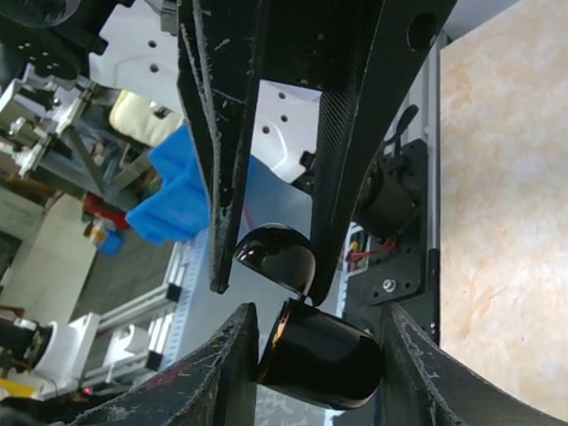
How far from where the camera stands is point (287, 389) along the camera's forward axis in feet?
0.398

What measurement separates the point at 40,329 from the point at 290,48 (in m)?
1.055

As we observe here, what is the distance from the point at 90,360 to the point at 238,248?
3.249 feet

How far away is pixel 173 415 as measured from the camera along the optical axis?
0.240 ft

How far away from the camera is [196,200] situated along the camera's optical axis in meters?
0.871

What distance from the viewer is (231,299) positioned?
2.483 ft

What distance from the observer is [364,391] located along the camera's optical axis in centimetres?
12.2

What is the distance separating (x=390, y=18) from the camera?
125 mm

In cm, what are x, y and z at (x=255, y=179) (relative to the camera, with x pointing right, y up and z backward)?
(-4.5, 5.5, -89.3)

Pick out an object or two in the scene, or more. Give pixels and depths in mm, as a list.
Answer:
- glossy black hinged case [320, 358]: 123 mm

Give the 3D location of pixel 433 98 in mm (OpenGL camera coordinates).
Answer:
(183, 140, -627)

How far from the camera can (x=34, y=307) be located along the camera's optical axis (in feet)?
15.455

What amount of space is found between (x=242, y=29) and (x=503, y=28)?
56.3cm

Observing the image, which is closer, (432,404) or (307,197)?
(432,404)

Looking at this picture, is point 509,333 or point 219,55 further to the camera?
point 509,333

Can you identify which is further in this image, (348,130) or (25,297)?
(25,297)

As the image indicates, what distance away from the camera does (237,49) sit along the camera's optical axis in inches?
4.98

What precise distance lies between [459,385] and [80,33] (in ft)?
1.347
